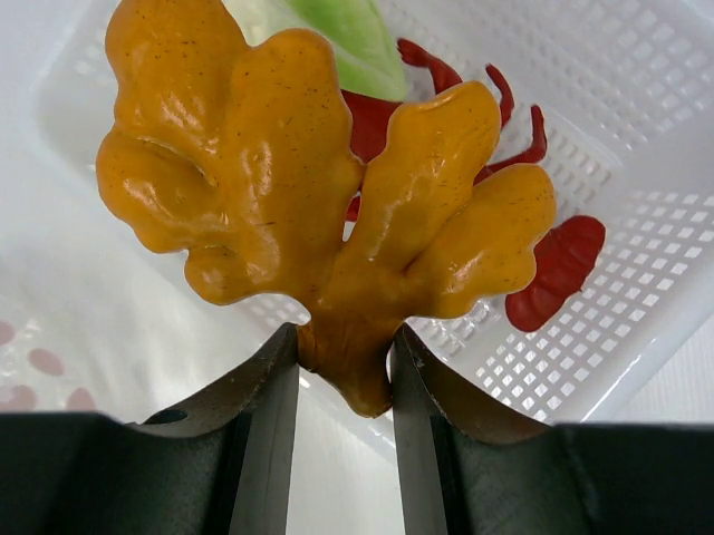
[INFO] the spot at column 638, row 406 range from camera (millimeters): 310
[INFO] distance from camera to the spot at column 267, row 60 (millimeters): 107
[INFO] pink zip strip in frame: No.
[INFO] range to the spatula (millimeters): Not in this picture.
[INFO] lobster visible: Yes.
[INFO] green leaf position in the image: column 353, row 50
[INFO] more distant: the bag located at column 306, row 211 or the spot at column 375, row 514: Bag not found.
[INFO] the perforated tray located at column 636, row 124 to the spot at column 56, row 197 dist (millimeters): 421
